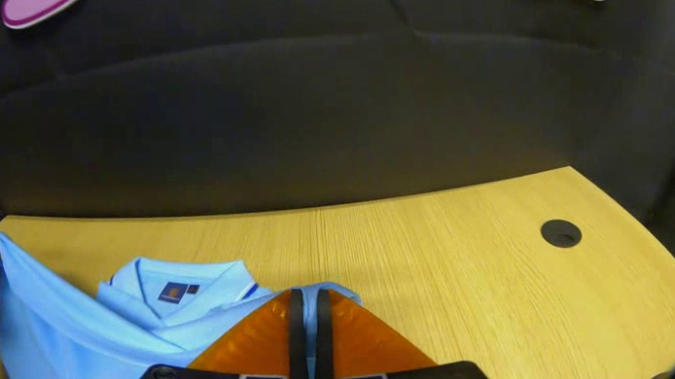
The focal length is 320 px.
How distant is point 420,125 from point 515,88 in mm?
127

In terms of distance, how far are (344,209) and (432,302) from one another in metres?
0.179

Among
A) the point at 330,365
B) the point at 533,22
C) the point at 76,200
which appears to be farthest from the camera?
the point at 76,200

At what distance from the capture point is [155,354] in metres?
0.184

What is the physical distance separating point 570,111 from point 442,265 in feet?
0.950

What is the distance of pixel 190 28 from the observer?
21.3cm

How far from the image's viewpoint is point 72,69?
21.1cm

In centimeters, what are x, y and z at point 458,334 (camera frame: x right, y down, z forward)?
(10.0, 13.6, 21.5)

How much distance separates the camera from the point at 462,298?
24.8 centimetres

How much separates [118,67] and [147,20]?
0.210ft

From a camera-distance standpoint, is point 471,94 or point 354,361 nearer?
point 354,361

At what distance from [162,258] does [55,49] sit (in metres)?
0.303

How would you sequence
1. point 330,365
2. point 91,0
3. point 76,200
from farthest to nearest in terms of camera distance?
point 76,200 → point 91,0 → point 330,365

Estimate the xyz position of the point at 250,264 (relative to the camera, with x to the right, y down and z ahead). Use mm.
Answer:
(-91, 94, 318)

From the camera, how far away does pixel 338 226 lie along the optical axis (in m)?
0.361

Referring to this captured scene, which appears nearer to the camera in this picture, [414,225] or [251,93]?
[251,93]

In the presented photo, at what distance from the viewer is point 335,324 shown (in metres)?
0.112

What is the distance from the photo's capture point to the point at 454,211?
1.178ft

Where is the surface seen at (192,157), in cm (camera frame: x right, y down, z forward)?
(-16.1, -3.7, 31.8)

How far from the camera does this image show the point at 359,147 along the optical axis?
33.2 cm

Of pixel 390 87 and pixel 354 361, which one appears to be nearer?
pixel 354 361

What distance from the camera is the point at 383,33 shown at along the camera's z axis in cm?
24.3

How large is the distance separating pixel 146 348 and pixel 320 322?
0.186 m
